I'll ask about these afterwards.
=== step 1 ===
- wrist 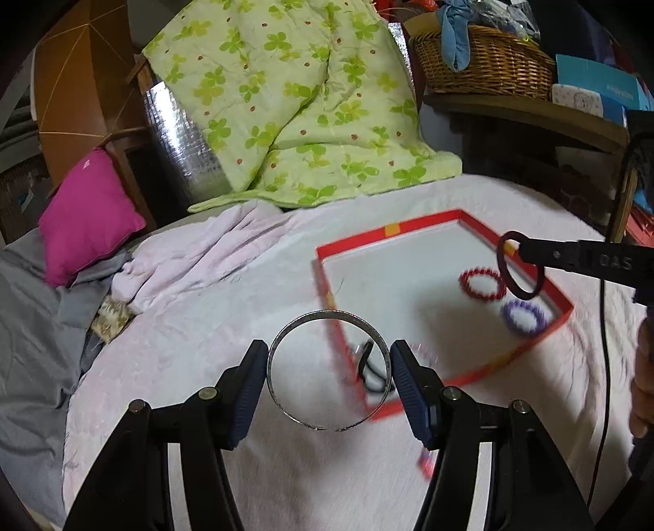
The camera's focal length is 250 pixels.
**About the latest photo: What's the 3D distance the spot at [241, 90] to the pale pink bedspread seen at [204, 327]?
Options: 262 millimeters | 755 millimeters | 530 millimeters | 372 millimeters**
755 millimeters

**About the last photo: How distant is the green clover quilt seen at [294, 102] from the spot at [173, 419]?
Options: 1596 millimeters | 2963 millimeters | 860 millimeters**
860 millimeters

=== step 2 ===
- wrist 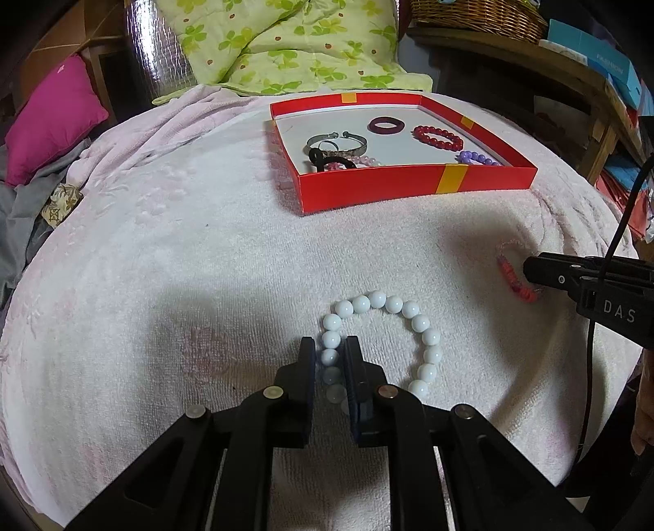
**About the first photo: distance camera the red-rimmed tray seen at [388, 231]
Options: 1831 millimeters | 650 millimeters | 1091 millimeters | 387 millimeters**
387 millimeters

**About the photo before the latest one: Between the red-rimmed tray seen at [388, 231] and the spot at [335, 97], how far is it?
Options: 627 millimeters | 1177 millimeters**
627 millimeters

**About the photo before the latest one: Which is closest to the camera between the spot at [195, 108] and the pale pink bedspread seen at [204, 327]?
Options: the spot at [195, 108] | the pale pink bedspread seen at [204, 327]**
the pale pink bedspread seen at [204, 327]

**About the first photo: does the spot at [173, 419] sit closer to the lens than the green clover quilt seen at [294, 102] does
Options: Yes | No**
Yes

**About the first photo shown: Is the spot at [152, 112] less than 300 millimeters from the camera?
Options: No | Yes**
No

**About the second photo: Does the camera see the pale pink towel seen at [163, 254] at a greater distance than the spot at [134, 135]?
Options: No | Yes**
No

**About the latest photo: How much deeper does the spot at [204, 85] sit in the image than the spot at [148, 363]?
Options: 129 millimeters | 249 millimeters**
249 millimeters

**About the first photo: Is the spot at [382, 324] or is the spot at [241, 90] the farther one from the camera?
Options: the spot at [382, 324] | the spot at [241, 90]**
the spot at [241, 90]

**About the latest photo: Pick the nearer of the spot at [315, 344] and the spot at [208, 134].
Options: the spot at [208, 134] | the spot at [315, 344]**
the spot at [315, 344]

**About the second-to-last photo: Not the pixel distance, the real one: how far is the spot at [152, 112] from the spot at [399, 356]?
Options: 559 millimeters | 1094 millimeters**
1094 millimeters

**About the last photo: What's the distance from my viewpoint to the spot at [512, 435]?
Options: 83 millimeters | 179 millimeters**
83 millimeters

